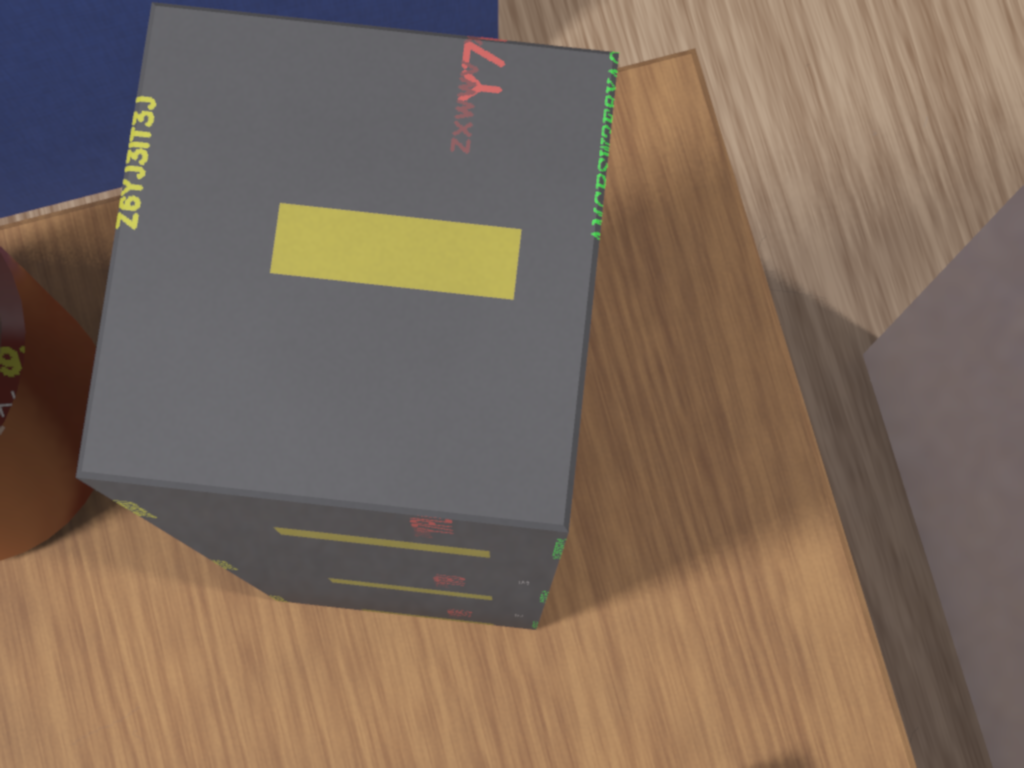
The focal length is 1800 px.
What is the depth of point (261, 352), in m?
0.237
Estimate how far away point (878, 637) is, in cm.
110.7
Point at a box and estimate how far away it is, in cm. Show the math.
Location: (354, 308)
Edge pixels: (106, 290), (588, 342)
Apparent size = √((588 − 106)² + (342 − 290)²) = 485 px
True size ≈ 6.4 cm
Distance = focal length × true size ÷ apparent size = 1800 × 6.4 ÷ 485 = 23.8 cm
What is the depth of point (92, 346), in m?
0.445
